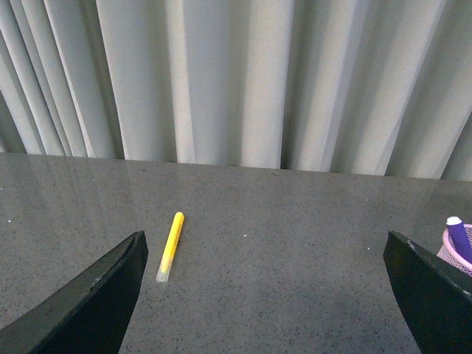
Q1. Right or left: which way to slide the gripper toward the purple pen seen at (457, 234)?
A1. right

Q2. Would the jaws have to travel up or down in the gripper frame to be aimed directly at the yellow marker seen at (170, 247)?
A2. down

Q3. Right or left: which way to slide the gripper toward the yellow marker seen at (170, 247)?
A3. left

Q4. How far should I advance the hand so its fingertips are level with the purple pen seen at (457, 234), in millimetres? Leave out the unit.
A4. 186

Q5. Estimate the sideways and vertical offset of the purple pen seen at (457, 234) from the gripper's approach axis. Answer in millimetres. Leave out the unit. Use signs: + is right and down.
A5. (250, 155)

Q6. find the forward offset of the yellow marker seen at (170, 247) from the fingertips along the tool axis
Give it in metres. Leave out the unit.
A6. 0.247

